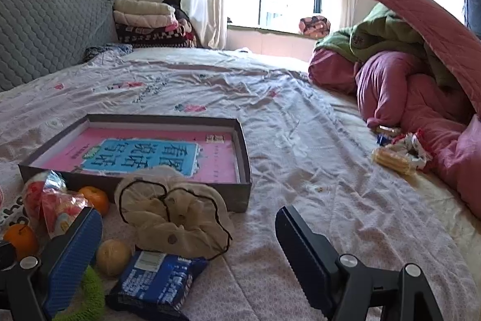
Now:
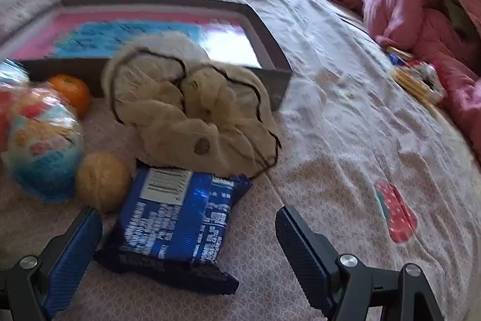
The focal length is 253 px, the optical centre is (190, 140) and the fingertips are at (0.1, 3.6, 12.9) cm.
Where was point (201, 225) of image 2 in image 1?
[166, 283]
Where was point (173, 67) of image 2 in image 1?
[159, 188]
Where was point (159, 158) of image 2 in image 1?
[147, 245]
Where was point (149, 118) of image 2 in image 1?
[142, 222]
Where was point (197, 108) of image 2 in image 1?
[175, 214]
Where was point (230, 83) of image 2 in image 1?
[198, 198]
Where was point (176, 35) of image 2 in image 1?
[163, 166]
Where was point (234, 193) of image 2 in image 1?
[191, 267]
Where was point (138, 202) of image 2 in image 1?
[132, 269]
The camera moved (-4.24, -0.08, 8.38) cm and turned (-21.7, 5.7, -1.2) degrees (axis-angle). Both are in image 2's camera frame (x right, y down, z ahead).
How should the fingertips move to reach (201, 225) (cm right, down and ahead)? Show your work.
Match in image 1: (166, 283)
Lens distortion: too large to triangulate
Depth by eye ≈ 10.9 cm
Right of the camera = (x - centre x) × depth / focal length = (201 - 190) × 10.9 / 253 = 0.5 cm
Down from the camera = (y - centre y) × depth / focal length = (225 - 140) × 10.9 / 253 = 3.7 cm
From the fingertips = (right, down, depth) - fingertips = (0.5, 3.7, 10.9) - (0.1, 3.6, 12.9) = (0.4, 0.1, -2.0) cm
Between the fingers? yes
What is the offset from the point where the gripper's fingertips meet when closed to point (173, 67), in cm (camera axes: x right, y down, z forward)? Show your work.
Match in image 1: (159, 188)
Lens distortion: small
Corrected for the turn = (159, 188) rotated by (21.7, -5.7, 1.2) degrees = (133, 90)
Parallax in x = 133 - 173 = -40 px
Pixels from centre = 133 - 190 = -57 px
Depth = (focal length × move right - pixels from centre × move ahead) / parallax = (253 × (-4.24) - (-57) × 8.38) / (-40) = (-1072.72 - (-477.66)) / (-40) = -595.06 / (-40) = 14.9 cm
Right of the camera ≈ -1.0 cm
Down from the camera ≈ -4.5 cm
From the fingertips = (right, down, depth) - fingertips = (-1.0, -4.5, 14.9) - (0.1, 3.6, 12.9) = (-1.1, -8.1, 2.0) cm
Between the fingers? no
